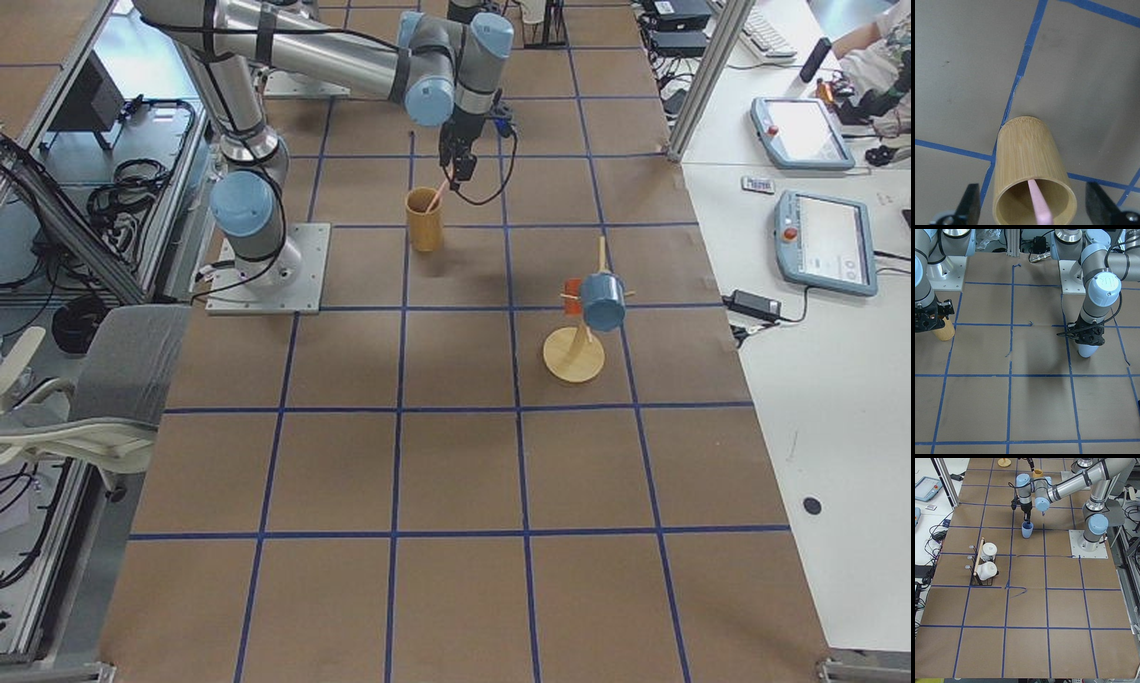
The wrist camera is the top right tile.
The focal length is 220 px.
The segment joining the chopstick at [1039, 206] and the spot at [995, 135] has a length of 19.8 cm.
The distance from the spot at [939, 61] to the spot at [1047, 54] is 13.6 cm.
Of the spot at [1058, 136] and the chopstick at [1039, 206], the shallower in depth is the chopstick at [1039, 206].
